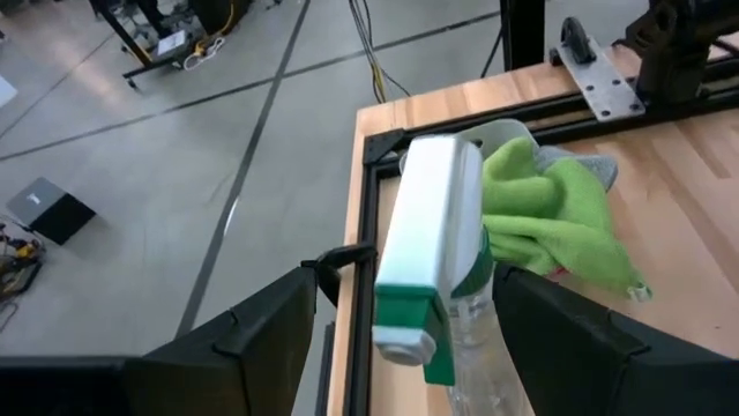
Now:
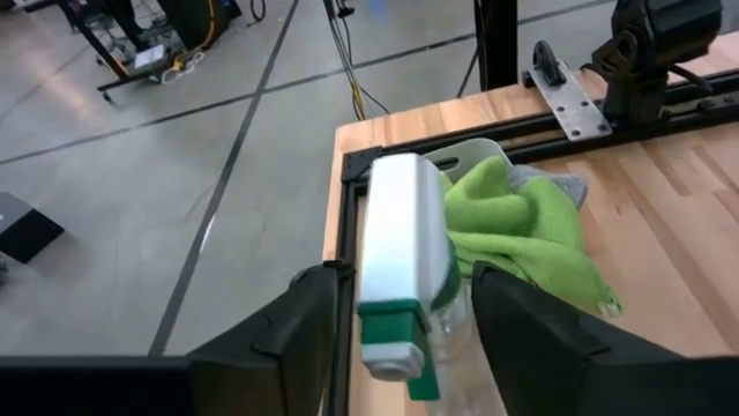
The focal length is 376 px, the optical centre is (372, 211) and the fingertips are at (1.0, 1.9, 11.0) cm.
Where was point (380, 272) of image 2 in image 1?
[401, 255]
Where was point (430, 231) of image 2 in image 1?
[461, 215]
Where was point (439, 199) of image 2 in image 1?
[477, 181]
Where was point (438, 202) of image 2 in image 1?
[475, 184]
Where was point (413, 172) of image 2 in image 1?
[451, 153]
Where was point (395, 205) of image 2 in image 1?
[426, 187]
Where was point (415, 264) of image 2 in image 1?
[439, 249]
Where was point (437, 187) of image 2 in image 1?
[476, 169]
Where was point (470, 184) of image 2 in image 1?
[494, 165]
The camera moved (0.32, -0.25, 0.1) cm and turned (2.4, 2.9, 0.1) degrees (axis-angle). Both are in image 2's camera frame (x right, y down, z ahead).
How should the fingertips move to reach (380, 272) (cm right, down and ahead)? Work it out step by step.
Match in image 1: (401, 255)
Lens distortion: small
Corrected for the turn = (401, 255) rotated by (-2.4, -2.9, -0.1) degrees = (382, 271)
Disparity in x = 382 - 380 = 2 px, too small to triangulate
Depth ≈ 9.8 cm
Right of the camera = (x - centre x) * depth / focal length = (380 - 372) * 9.8 / 376 = 0.2 cm
Down from the camera = (y - centre y) * depth / focal length = (272 - 211) * 9.8 / 376 = 1.6 cm
Offset = (right, down, depth) - fingertips = (0.2, 1.6, 9.8) - (1.0, 1.9, 11.0) = (-0.8, -0.3, -1.2) cm
If I closed now, would that point be between the fingertips? yes
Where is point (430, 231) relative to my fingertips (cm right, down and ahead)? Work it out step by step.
Match in image 1: (461, 215)
Lens distortion: small
Corrected for the turn = (461, 215) rotated by (-2.4, -2.9, -0.1) degrees = (441, 231)
Disparity in x = 441 - 430 = 11 px
Pixels from centre = 441 - 372 = 69 px
Depth = (focal length * move right - pixels from centre * move ahead) / disparity = (376 * 0.32 - 69 * 0.1) / 11 = (120.32 - 6.9) / 11 = 113.42 / 11 = 10.3 cm
Right of the camera = (x - centre x) * depth / focal length = (430 - 372) * 10.3 / 376 = 1.6 cm
Down from the camera = (y - centre y) * depth / focal length = (231 - 211) * 10.3 / 376 = 0.5 cm
Offset = (right, down, depth) - fingertips = (1.6, 0.5, 10.3) - (1.0, 1.9, 11.0) = (0.6, -1.4, -0.7) cm
If I closed now, would that point be between the fingertips? maybe
